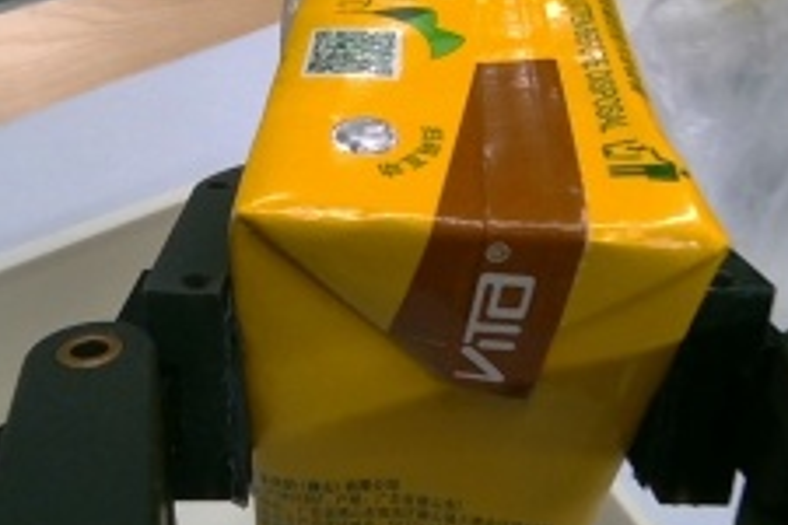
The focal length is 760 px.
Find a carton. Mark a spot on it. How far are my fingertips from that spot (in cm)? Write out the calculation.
Where the fingertips would meet: at (411, 227), depth ~ 11.2 cm
Carton: at (467, 250), depth ~ 6.7 cm
Ahead = object depth - fingertip depth = 6.7 - 11.2 = -4.5 cm
Right of the fingertips ~ 0.1 cm
Down from the fingertips ~ 0.1 cm
Distance = sqrt(ahead**2 + right**2 + down**2) = sqrt((-4.5)**2 + 0.1**2 + 0.1**2) = 4.5 cm
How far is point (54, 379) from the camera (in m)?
0.069
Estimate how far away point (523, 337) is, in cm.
7.3
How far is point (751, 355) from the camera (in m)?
0.077
